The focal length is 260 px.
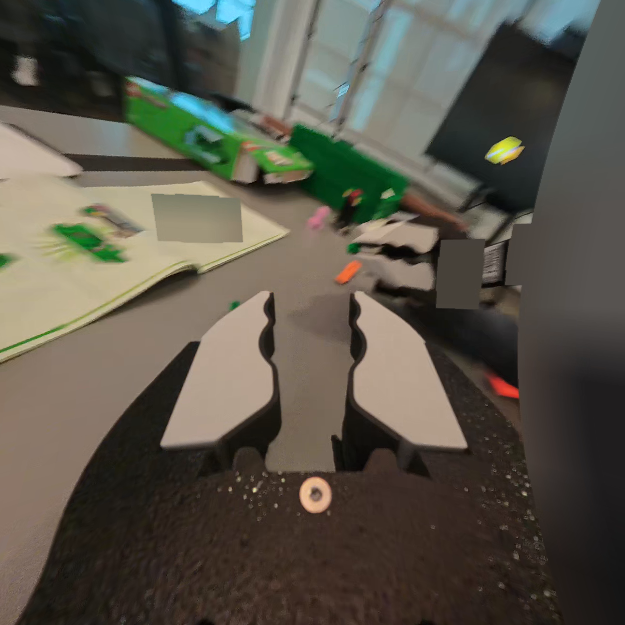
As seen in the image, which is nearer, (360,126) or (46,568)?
(46,568)

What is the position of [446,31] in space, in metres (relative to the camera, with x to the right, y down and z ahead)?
(1.546, -3.239, 3.018)

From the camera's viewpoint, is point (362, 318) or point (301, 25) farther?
point (301, 25)

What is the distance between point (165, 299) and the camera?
0.230 metres

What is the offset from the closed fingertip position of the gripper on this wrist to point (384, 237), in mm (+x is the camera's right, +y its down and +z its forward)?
(69, -63, 104)

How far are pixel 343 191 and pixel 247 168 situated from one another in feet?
0.795

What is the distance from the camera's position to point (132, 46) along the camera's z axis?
2.558 meters

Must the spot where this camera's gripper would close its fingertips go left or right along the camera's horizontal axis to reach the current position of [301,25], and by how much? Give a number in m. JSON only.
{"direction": "left", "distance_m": 0.143}

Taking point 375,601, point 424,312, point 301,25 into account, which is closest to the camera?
point 375,601

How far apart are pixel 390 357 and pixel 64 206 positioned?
315mm

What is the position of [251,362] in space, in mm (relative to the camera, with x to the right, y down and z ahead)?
(-20, 16, 85)

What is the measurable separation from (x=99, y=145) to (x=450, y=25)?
14.447 ft

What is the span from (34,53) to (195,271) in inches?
128.68

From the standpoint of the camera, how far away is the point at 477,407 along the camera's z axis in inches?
2.79

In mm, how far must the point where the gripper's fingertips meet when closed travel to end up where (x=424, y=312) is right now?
285

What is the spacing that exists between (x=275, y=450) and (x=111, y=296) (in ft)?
0.552

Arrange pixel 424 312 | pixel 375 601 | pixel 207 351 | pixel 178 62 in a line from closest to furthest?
pixel 375 601, pixel 207 351, pixel 424 312, pixel 178 62

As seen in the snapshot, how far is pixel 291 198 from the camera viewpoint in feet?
1.954

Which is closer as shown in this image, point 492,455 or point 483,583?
point 483,583

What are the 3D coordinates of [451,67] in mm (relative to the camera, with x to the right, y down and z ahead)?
(1652, -2917, 3127)

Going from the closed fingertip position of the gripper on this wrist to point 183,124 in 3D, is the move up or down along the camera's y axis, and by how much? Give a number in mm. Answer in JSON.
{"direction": "up", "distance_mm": 347}

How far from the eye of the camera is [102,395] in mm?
156

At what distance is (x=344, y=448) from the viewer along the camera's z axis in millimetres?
192

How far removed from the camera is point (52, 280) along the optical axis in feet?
0.638

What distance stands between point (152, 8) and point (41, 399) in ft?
13.350

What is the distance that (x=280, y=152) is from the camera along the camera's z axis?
1.873 ft

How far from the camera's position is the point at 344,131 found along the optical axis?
3811 millimetres
